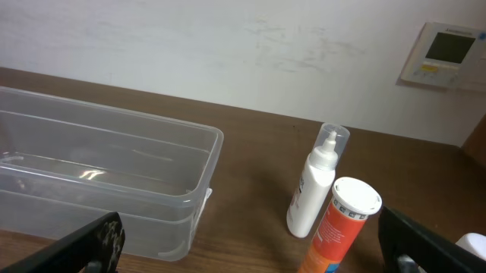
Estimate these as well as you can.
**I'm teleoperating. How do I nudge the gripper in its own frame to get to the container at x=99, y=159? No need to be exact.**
20 cm to the left, 11 cm down, 23 cm forward

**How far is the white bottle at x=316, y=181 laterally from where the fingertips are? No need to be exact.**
8 cm to the right

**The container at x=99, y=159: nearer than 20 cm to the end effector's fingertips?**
nope

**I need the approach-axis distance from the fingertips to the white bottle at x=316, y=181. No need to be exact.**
15 cm

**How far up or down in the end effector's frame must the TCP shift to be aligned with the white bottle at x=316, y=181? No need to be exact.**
8 cm down

